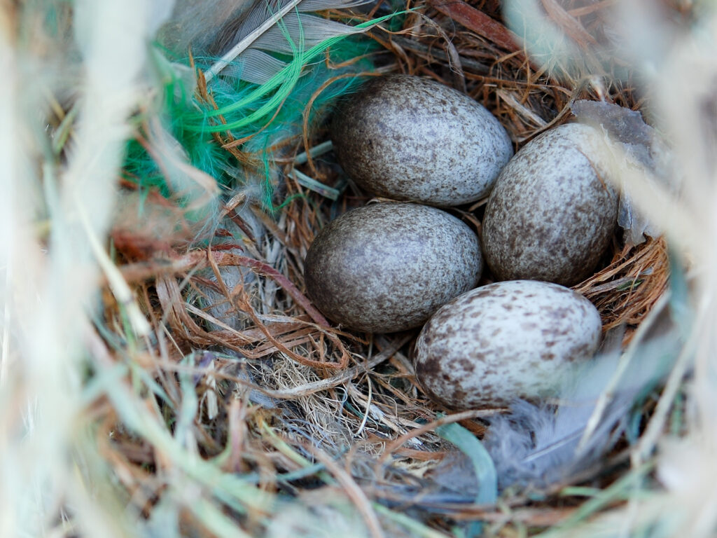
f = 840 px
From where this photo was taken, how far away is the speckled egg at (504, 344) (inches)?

It's 3.7 inches away.

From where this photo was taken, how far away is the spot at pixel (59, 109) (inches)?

It's 3.4 inches away.

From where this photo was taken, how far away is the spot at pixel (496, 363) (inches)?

It's 3.7 inches away.

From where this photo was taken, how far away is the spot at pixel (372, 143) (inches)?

It's 4.4 inches away.

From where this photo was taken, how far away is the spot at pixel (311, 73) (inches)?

It's 4.5 inches away.

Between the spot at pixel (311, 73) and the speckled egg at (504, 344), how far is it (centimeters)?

4.6 centimeters or so.

